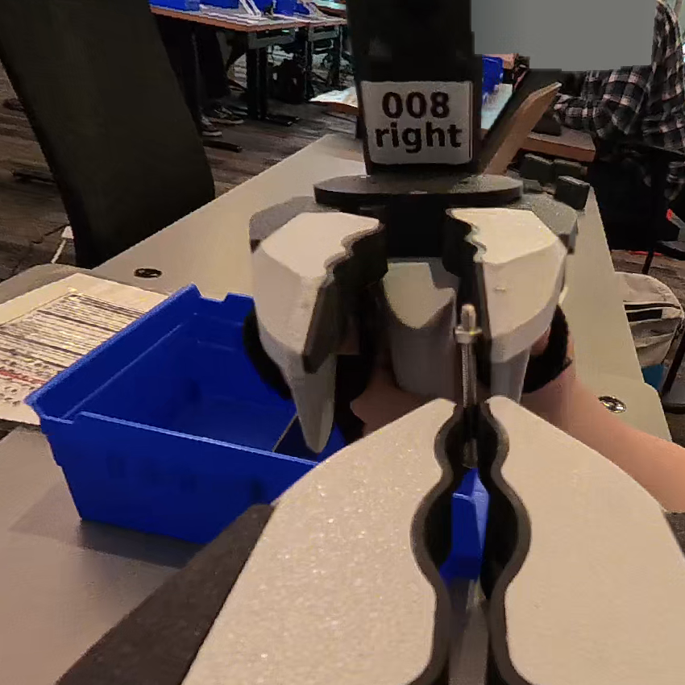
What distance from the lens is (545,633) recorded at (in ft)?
0.223

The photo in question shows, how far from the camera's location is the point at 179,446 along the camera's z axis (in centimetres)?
41.8

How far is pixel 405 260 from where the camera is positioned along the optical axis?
223mm

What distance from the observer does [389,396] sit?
226 millimetres

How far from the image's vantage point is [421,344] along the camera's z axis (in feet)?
0.671

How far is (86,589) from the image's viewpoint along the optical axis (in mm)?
433

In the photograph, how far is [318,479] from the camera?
10.1 cm

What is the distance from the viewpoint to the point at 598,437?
0.361 metres

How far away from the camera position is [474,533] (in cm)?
40.4
